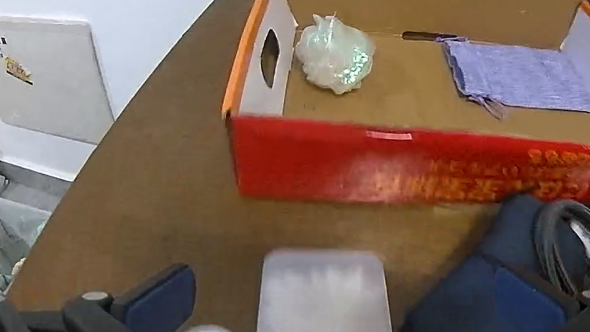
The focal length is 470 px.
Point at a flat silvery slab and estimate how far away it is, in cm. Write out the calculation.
Position in the image: (325, 322)
Edges: (257, 321), (391, 324)
Size in the image = sqrt((391 - 257)**2 + (324 - 321)**2) = 134 px
Physical size ~ 6.3 cm
Distance from the camera = focal length * physical size / size in the image = 470 * 6.3 / 134 = 22.1 cm
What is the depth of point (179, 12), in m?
0.715
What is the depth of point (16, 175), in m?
1.162
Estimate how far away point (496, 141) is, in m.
0.264
